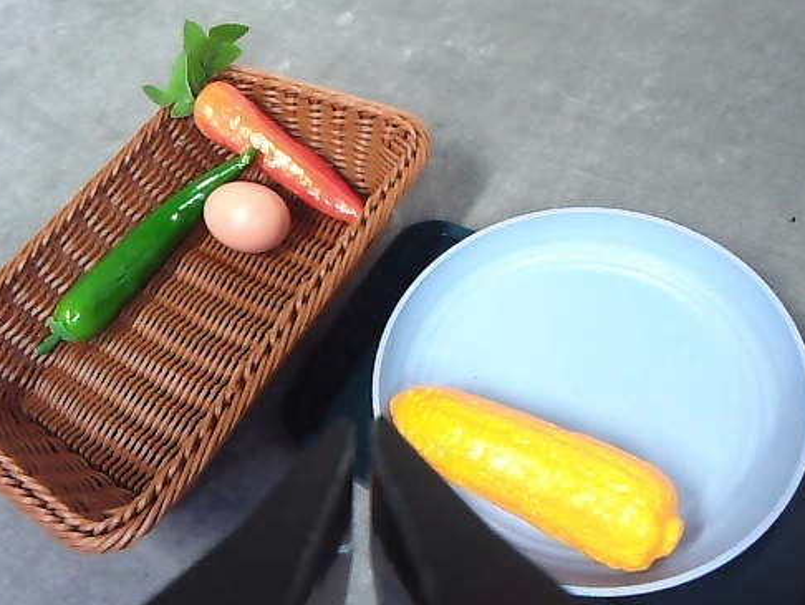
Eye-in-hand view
How wide is the egg @ (247, 216) where the fingers would close on it (mm)? Digits only. 53
The carrot @ (275, 151) — depth (mm)? Digits only. 481
Estimate the real-world distance between the green pepper @ (138, 261) and the carrot @ (275, 151). Measure in mm. Digits only. 111
